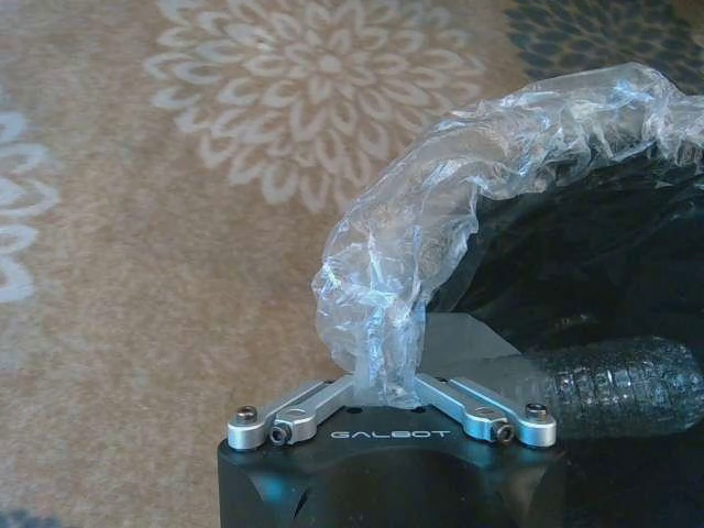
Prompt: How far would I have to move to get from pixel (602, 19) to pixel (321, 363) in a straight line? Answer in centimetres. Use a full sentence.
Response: The distance of pixel (602, 19) from pixel (321, 363) is about 74.0 cm.

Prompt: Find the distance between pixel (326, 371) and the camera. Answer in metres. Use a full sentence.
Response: The distance between the lens and pixel (326, 371) is 0.459 m.

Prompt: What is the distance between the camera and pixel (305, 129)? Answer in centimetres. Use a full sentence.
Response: Looking through the camera, pixel (305, 129) is about 54.7 cm away.

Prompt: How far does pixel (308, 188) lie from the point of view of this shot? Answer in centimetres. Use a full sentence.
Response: Pixel (308, 188) lies at roughly 52.2 cm from the camera.

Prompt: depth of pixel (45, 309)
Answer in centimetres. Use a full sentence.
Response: The z-distance from the camera to pixel (45, 309) is 42.5 cm.

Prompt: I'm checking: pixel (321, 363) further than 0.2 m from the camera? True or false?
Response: true

